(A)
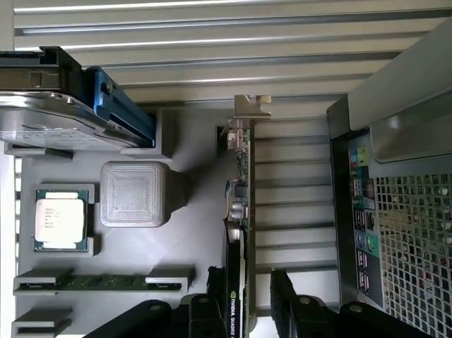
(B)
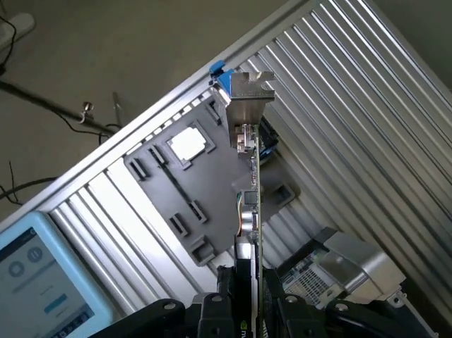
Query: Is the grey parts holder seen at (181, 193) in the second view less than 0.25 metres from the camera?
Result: Nope
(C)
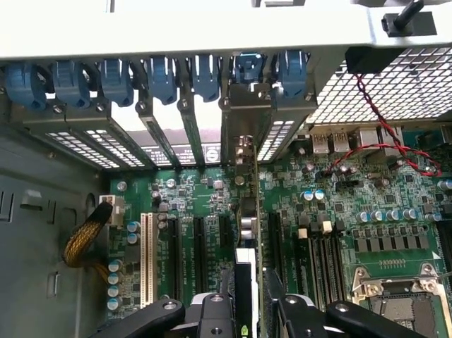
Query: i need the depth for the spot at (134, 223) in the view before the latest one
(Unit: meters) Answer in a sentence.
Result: The picture puts the spot at (134, 223) in the view before the latest one at a depth of 0.452 metres.
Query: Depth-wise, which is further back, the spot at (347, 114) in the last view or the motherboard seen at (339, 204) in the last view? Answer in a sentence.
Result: Of the spot at (347, 114) in the last view and the motherboard seen at (339, 204) in the last view, the one sitting further away is the motherboard seen at (339, 204) in the last view.
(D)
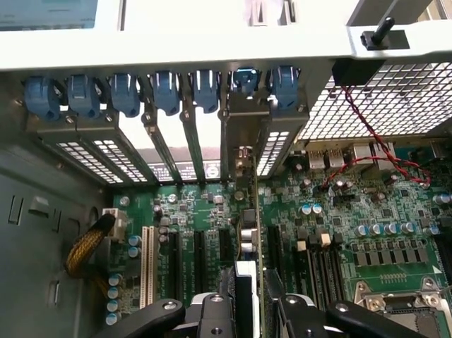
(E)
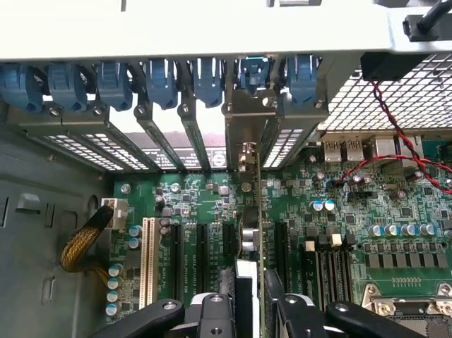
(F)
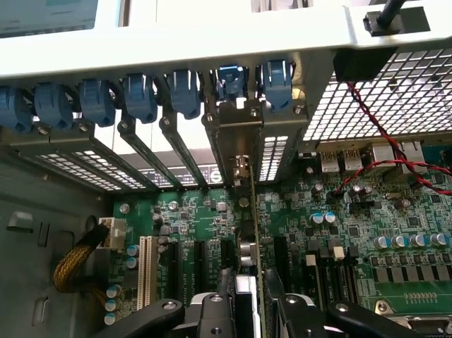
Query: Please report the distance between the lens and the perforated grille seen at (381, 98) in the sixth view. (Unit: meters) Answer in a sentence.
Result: The depth of the perforated grille seen at (381, 98) in the sixth view is 0.149 metres.
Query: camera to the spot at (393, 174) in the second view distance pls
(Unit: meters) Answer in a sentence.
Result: Seen from the camera, the spot at (393, 174) in the second view lies at a depth of 0.459 metres.
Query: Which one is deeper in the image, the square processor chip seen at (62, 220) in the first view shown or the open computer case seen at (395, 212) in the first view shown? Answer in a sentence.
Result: Of the two, the open computer case seen at (395, 212) in the first view shown and the square processor chip seen at (62, 220) in the first view shown, the farther is the square processor chip.
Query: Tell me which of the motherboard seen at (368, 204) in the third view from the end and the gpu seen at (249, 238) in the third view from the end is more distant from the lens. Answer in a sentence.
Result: Out of the motherboard seen at (368, 204) in the third view from the end and the gpu seen at (249, 238) in the third view from the end, the one further from the camera is the motherboard.
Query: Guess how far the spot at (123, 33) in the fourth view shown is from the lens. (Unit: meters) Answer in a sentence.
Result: The distance between the camera and the spot at (123, 33) in the fourth view shown comes out to 0.111 metres.
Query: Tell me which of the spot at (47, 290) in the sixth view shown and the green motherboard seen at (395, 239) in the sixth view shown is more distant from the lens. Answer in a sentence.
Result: Of the spot at (47, 290) in the sixth view shown and the green motherboard seen at (395, 239) in the sixth view shown, the more remote from the camera is the green motherboard seen at (395, 239) in the sixth view shown.
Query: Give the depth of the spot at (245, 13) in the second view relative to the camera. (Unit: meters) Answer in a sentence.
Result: The depth of the spot at (245, 13) in the second view is 1.341 metres.
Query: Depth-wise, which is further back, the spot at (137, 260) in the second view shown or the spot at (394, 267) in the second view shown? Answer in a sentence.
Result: Of the spot at (137, 260) in the second view shown and the spot at (394, 267) in the second view shown, the one farther from the camera is the spot at (137, 260) in the second view shown.
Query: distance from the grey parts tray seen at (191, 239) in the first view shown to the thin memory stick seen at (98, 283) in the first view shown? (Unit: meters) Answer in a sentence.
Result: As the crow flies, the grey parts tray seen at (191, 239) in the first view shown to the thin memory stick seen at (98, 283) in the first view shown is 0.087 metres.
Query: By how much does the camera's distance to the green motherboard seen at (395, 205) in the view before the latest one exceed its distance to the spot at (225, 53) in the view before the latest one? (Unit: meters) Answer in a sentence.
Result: Relative to the camera, the green motherboard seen at (395, 205) in the view before the latest one is deeper than the spot at (225, 53) in the view before the latest one by 0.136 metres.
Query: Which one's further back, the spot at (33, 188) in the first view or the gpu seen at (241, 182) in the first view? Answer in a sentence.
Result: Of the spot at (33, 188) in the first view and the gpu seen at (241, 182) in the first view, the one with the larger depth is the spot at (33, 188) in the first view.
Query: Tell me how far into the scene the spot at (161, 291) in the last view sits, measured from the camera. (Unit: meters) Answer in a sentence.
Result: The spot at (161, 291) in the last view has a depth from the camera of 0.210 metres.
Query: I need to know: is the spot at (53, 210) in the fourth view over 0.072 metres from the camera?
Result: Yep
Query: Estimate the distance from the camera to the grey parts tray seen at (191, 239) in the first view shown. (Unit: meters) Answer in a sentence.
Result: Seen from the camera, the grey parts tray seen at (191, 239) in the first view shown lies at a depth of 0.255 metres.
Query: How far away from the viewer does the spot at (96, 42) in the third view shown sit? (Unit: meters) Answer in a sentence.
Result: The picture puts the spot at (96, 42) in the third view shown at a depth of 0.095 metres.
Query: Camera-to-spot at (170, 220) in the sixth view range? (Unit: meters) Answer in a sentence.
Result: The camera sees the spot at (170, 220) in the sixth view at a depth of 0.227 metres.
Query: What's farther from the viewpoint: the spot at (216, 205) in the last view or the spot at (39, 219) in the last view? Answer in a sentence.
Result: Of the spot at (216, 205) in the last view and the spot at (39, 219) in the last view, the one sitting further away is the spot at (216, 205) in the last view.
